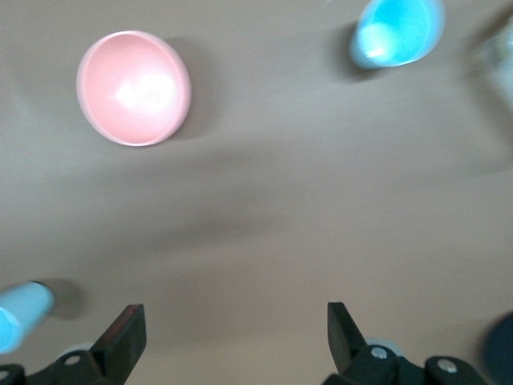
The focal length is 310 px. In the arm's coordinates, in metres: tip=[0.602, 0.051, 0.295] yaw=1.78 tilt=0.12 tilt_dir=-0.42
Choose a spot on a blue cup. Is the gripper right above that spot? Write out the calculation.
Blue cup: at (397, 31)
Where the gripper would land: (263, 191)
Offset right in the image ≈ 0.165 m
Offset up in the image ≈ 0.203 m
Image right, in the arm's axes = (cos(yaw), sin(yaw)) = (cos(1.78), sin(1.78)) = (-0.208, 0.978)
Image up, in the arm's axes = (-sin(yaw), cos(yaw)) = (-0.978, -0.208)
Move = offset right × image right + offset up × image up = 0.165 × (-0.208, 0.978) + 0.203 × (-0.978, -0.208) = (-0.233, 0.119) m
Target = tip + move = (0.602, 0.051) + (-0.233, 0.119) = (0.369, 0.170) m
Distance to move = √((-0.233)² + 0.119²) = 0.262 m
Lined up (within 0.02 m)? 0.262 ≥ 0.02, so no
